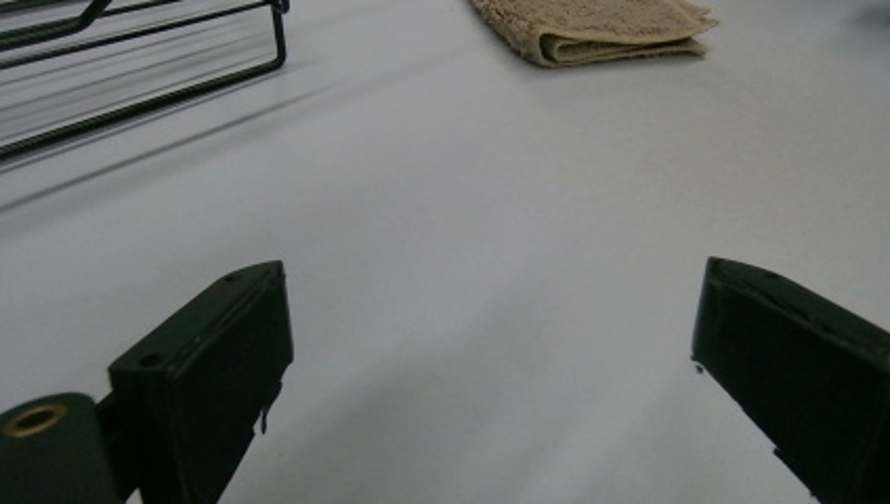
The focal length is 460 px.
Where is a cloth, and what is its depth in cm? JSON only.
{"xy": [561, 32], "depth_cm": 23.7}
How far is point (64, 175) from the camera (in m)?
0.170
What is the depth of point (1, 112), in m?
0.185
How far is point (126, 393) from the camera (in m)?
0.057
